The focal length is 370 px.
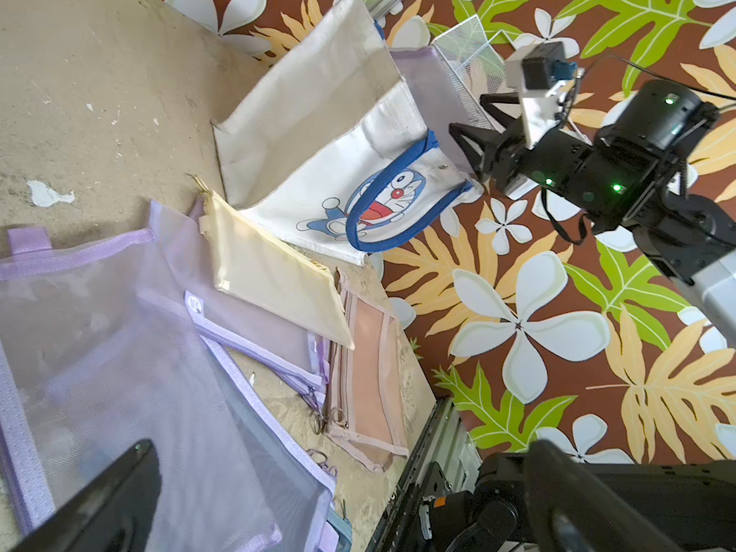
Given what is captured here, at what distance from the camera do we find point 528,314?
71.3cm

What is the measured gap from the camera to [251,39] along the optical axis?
26.41 inches

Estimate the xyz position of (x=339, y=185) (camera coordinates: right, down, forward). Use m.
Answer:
(-0.036, -0.103, 0.445)

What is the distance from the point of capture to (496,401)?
0.75 metres

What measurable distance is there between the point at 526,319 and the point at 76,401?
0.68m

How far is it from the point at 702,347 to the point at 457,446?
410 mm

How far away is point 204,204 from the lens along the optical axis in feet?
1.21

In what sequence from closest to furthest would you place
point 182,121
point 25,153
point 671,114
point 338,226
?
point 25,153
point 671,114
point 182,121
point 338,226

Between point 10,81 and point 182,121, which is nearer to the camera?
point 10,81

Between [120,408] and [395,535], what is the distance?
13.33 inches

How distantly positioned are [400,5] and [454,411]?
30.70 inches

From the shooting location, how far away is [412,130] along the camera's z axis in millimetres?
387

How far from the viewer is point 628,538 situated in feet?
0.23

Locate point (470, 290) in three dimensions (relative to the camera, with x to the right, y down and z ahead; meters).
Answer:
(0.196, 0.025, 0.749)

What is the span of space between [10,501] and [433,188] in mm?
485

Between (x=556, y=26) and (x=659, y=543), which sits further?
(x=556, y=26)

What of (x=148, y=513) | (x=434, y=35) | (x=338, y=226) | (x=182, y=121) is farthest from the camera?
(x=434, y=35)

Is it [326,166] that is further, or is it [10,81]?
[326,166]

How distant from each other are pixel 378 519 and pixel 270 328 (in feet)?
0.77

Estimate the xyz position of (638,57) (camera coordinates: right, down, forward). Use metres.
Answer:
(0.432, -0.330, 0.609)

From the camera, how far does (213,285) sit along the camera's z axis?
0.33m

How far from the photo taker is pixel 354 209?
0.46 meters

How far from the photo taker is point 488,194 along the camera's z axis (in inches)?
28.23
